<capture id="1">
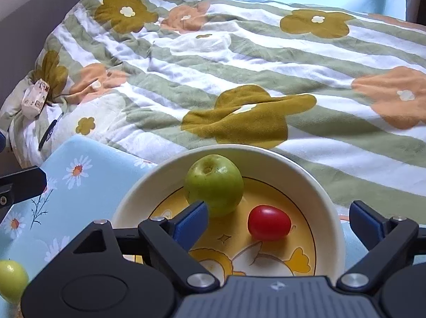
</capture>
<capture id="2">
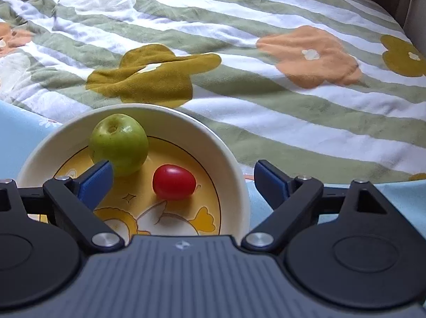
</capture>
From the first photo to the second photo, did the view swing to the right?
yes
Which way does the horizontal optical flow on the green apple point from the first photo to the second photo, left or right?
left
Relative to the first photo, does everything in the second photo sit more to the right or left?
left
